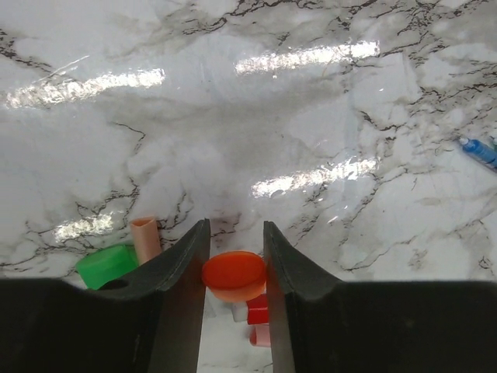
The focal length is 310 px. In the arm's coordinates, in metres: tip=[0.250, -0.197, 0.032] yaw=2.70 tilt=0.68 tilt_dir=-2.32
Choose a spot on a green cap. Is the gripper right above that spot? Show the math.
Green cap: at (101, 267)
Going straight down, the gripper lands at: (230, 216)
Error right in the picture ≈ -0.066 m
Error up in the picture ≈ -0.017 m
Picture right, in the arm's axes = (cos(yaw), sin(yaw)) = (cos(2.70), sin(2.70)) = (-0.904, 0.427)
Picture up, in the arm's axes = (-sin(yaw), cos(yaw)) = (-0.427, -0.904)
Move = error right · picture right + error up · picture up = -0.066 · (-0.904, 0.427) + (-0.017) · (-0.427, -0.904) = (0.067, -0.013) m
New position = tip + move = (0.250, -0.197) + (0.067, -0.013) = (0.317, -0.210) m
Length of the move = √(0.067² + (-0.013)²) = 0.068 m
Lined up (within 0.02 m)? 0.068 ≥ 0.02, so no
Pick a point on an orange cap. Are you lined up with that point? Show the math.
Orange cap: at (234, 275)
Going straight down, the gripper lands at: (230, 216)
Error right in the picture ≈ -0.006 m
Error up in the picture ≈ -0.010 m
Picture right, in the arm's axes = (cos(yaw), sin(yaw)) = (cos(2.70), sin(2.70)) = (-0.904, 0.427)
Picture up, in the arm's axes = (-sin(yaw), cos(yaw)) = (-0.427, -0.904)
Move = error right · picture right + error up · picture up = -0.006 · (-0.904, 0.427) + (-0.010) · (-0.427, -0.904) = (0.010, 0.006) m
New position = tip + move = (0.250, -0.197) + (0.010, 0.006) = (0.260, -0.191) m
Length of the move = √(0.010² + 0.006²) = 0.012 m
Lined up (within 0.02 m)? 0.012 < 0.02, so yes
